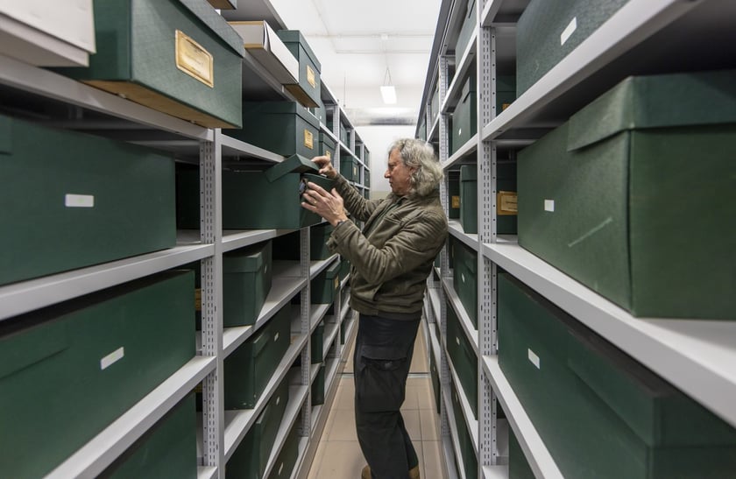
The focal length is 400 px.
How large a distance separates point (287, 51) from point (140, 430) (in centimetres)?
126

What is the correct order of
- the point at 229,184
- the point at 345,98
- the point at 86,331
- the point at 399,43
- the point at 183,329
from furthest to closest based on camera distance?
the point at 345,98 → the point at 399,43 → the point at 229,184 → the point at 183,329 → the point at 86,331

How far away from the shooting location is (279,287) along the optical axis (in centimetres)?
191

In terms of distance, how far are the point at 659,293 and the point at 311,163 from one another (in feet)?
4.59

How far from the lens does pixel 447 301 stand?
86.9 inches

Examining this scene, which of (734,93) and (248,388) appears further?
(248,388)

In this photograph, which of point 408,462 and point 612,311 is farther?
point 408,462

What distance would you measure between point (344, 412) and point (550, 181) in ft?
8.07

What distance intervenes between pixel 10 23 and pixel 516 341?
106 cm

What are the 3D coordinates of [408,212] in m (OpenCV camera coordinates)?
(0.18, -0.12, 1.73)

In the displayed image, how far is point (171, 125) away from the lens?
2.88 ft

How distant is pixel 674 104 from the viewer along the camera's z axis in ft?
1.48

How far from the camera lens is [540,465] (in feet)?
2.42

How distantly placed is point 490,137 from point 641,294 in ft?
2.55

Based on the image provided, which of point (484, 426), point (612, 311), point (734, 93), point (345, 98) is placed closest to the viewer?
point (734, 93)

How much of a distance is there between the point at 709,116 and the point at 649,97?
0.20 ft

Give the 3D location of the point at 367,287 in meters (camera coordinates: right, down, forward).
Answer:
(0.00, 0.21, 1.72)

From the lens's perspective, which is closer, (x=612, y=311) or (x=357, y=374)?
(x=612, y=311)

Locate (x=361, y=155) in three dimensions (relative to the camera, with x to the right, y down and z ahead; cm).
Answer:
(-9, -112, 534)

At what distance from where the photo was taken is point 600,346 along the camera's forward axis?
621 millimetres

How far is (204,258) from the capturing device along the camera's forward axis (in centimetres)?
112

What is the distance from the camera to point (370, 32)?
4.58 meters

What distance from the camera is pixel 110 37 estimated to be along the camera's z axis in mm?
640
